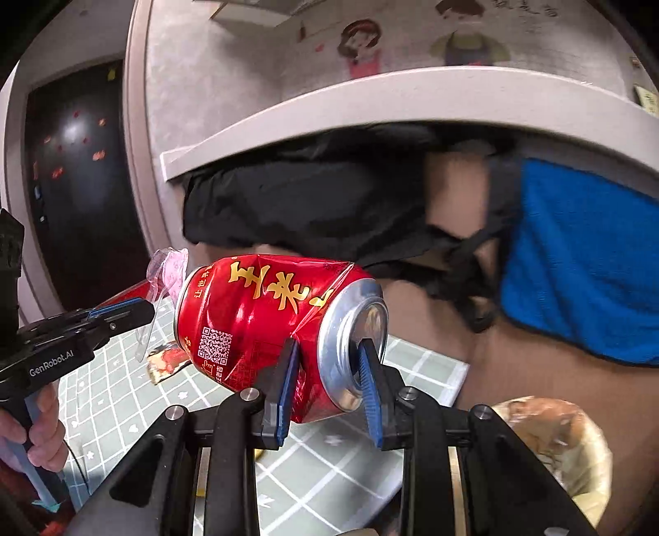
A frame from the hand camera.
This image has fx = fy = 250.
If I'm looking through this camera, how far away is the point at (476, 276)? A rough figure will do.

0.20 metres

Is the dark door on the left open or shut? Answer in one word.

Shut

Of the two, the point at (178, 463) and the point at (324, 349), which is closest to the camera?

the point at (178, 463)

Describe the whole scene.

A black gripper with blue-lined fingertips holds a crumpled red drink can above a table with a grid-patterned cover. A hand holding another black gripper is at the left, and a bin with a plastic liner is at the lower right. Behind them are a dark door, a black bag or cloth item with straps, a blue cloth and a wall with cartoon figures.

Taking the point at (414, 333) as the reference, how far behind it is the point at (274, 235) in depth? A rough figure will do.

0.08 metres

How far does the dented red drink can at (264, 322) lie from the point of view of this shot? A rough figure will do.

0.11 metres

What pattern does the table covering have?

It has a grid of pale lines on a grey-green background.

